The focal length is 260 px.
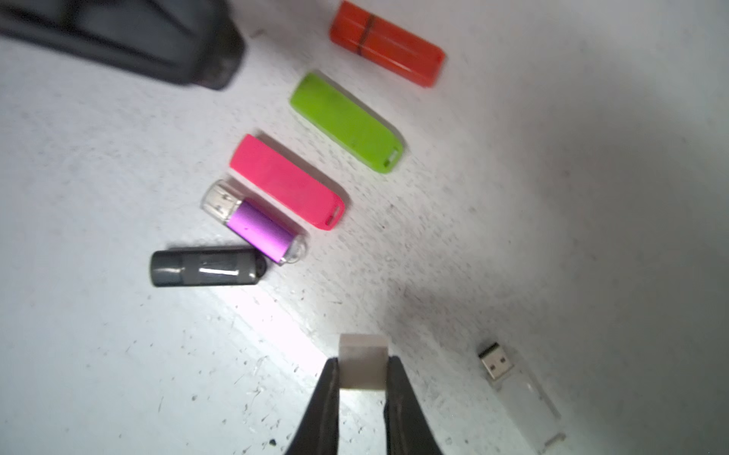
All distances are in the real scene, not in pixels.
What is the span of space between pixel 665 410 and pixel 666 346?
0.104 ft

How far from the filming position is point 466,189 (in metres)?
0.13

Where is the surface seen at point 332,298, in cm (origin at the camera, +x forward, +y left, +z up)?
(13.2, 1.5, -3.5)

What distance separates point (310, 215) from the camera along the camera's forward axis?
0.399 feet

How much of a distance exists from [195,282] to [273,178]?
60 mm

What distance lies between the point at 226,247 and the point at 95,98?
0.10m

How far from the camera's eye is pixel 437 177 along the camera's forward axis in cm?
13.0

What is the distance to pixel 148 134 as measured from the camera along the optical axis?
13.0 centimetres

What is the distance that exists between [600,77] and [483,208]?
0.09 m

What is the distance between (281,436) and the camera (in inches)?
5.25

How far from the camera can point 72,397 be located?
133mm

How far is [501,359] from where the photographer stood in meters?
0.13

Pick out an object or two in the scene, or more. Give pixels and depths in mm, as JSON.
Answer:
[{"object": "white usb drive", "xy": [516, 393], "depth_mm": 132}, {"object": "white table", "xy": [118, 355], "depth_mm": 133}]

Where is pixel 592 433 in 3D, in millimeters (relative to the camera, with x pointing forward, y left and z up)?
(133, -120, -102)

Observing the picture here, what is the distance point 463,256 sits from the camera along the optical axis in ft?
0.43

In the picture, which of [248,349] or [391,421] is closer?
[391,421]

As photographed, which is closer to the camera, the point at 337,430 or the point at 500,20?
the point at 337,430
